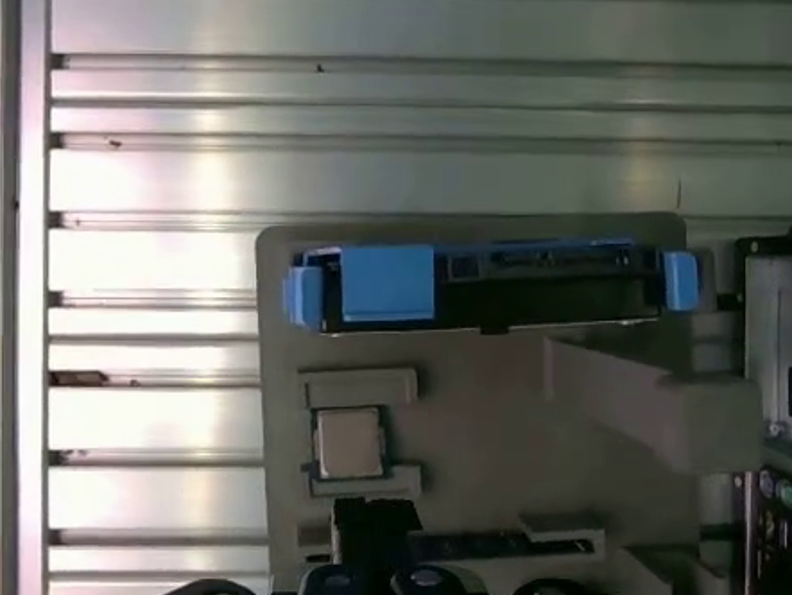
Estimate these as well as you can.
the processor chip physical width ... 33mm
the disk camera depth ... 205mm
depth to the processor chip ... 342mm
